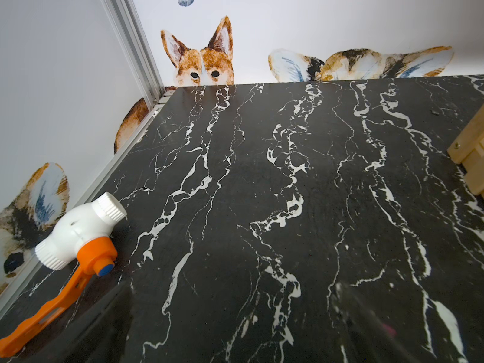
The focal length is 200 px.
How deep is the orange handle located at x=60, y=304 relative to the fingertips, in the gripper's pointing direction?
3.8 centimeters

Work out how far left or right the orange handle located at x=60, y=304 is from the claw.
13.6 centimeters to the left

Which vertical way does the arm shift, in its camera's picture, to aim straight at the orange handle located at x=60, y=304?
down

